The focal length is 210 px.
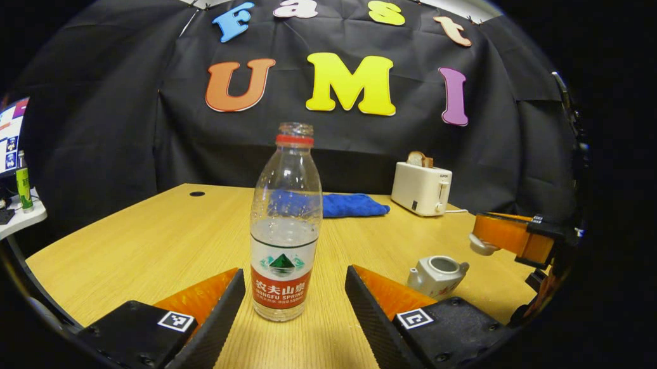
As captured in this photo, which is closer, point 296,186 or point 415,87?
point 296,186

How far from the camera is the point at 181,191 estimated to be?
1.798 ft

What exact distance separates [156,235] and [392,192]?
683mm

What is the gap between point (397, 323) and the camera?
2.69 inches

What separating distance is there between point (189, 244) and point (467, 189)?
960 millimetres

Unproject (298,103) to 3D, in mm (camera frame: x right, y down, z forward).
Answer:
(-98, -327, 662)

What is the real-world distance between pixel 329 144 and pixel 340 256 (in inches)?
19.17

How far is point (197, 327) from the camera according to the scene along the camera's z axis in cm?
5.5

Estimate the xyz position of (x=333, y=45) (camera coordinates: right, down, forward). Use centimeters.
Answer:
(5.0, -62.7, 63.4)

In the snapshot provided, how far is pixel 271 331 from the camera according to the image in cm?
14.0

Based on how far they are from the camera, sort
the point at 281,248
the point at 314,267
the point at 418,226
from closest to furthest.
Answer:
the point at 281,248 < the point at 314,267 < the point at 418,226

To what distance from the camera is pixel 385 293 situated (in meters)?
0.104

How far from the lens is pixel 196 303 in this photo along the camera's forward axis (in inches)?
2.97

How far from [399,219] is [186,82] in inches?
39.26

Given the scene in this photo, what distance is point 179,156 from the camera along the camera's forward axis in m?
0.672

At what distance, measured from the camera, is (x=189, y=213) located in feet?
1.272

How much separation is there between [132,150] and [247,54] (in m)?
0.664

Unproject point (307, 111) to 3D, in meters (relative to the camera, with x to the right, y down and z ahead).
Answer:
(-0.068, -0.293, 0.670)

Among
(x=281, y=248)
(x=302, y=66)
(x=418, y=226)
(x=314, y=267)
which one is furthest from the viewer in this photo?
(x=302, y=66)

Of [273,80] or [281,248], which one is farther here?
[273,80]

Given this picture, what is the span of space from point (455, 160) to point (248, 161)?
83.8 cm

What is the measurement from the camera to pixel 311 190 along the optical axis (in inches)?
5.57

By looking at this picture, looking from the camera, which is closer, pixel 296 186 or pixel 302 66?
pixel 296 186
